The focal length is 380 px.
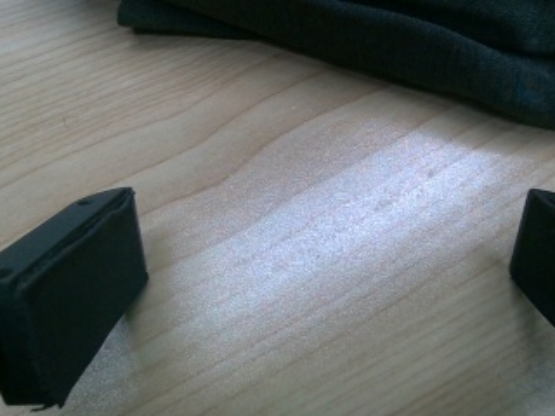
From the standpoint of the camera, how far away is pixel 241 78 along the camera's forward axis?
123 mm

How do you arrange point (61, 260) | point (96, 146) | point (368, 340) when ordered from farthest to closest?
point (96, 146)
point (368, 340)
point (61, 260)

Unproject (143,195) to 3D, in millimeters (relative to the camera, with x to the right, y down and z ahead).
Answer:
(-38, -4, 109)

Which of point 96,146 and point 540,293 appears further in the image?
point 96,146

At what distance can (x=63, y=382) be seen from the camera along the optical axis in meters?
0.064

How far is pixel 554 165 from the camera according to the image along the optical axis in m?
0.107

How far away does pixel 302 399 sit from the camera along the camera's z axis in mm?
88

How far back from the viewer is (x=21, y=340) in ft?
0.188

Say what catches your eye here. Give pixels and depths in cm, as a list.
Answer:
- garment (457, 52): 10.2 cm

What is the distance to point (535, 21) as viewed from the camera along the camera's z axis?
3.81 inches

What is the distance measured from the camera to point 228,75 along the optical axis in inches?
4.86

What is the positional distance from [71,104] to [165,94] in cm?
2.9

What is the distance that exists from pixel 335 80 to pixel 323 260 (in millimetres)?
60

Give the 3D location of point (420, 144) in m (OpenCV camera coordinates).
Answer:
(0.043, -0.019, 0.111)

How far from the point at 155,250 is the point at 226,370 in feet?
0.118

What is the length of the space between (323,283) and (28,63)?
11.8 cm

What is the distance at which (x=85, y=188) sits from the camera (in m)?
0.110

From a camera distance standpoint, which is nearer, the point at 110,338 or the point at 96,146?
the point at 110,338
